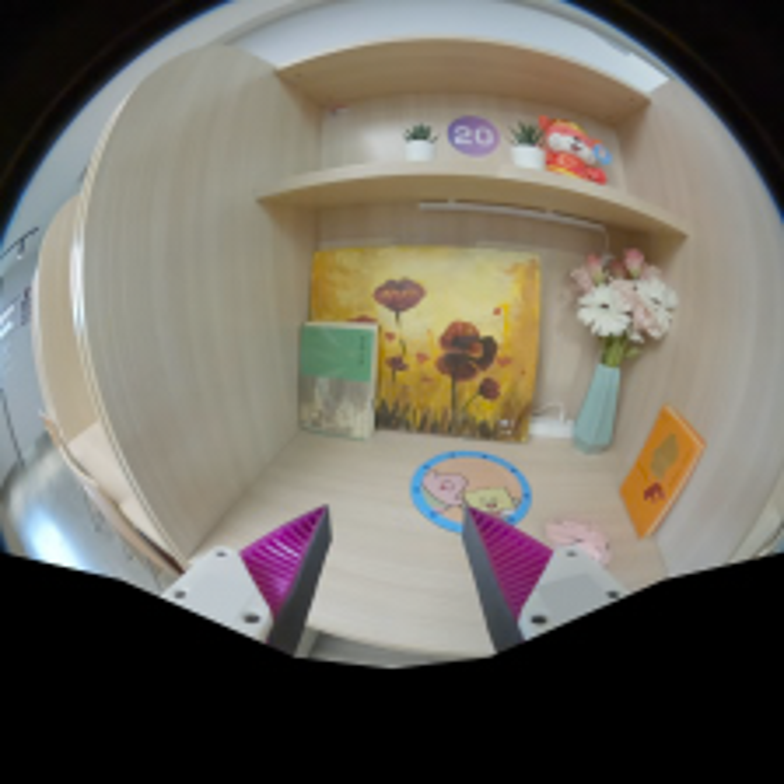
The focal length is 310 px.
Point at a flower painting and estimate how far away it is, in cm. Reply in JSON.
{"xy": [460, 348], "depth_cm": 60.5}
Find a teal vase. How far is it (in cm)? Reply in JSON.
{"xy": [593, 425], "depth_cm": 52.6}
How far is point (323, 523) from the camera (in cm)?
13.5
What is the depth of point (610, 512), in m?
0.40
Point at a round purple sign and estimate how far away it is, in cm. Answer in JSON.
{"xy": [460, 138], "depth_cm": 47.3}
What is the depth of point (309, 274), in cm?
65.3
